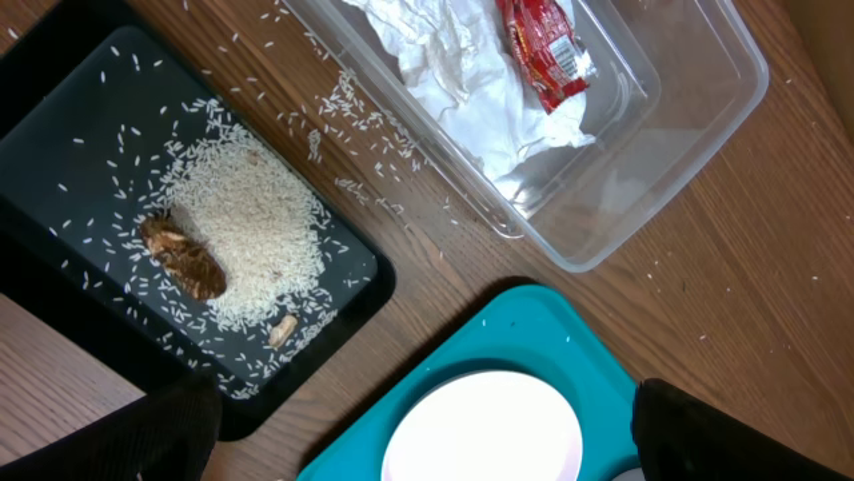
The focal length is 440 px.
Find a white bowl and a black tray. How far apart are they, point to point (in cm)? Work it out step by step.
White bowl: at (490, 429), depth ≈ 39.6 cm
Black tray: at (67, 107), depth ≈ 28.6 cm
Offset across the image ≈ 39.6 cm
Depth offset = 39.6 - 28.6 = 11.0 cm
Total distance = √(offset across the image² + depth offset²) = √(39.6² + 11.0²) = 41.1 cm
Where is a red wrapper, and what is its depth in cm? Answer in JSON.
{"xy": [553, 59], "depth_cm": 32.3}
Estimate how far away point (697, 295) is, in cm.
42.4
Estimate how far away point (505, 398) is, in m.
0.392
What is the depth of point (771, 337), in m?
0.454
